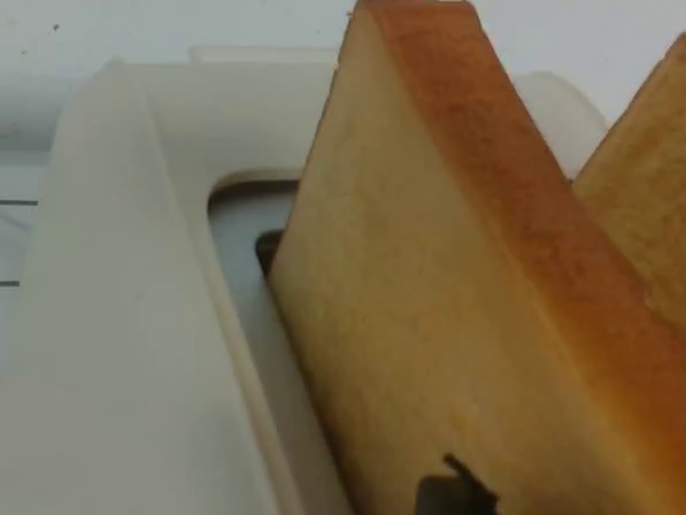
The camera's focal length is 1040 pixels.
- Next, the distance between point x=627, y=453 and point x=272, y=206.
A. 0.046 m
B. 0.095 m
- B
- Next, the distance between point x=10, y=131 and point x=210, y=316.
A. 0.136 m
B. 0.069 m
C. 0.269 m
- C
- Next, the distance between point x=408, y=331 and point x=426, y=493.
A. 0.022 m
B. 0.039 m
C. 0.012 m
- A
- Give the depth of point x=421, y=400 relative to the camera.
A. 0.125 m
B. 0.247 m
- A
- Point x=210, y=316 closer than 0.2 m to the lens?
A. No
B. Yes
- B
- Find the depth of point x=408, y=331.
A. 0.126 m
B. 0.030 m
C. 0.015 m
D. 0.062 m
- A
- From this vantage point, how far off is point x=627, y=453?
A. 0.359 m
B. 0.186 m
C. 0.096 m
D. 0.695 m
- C
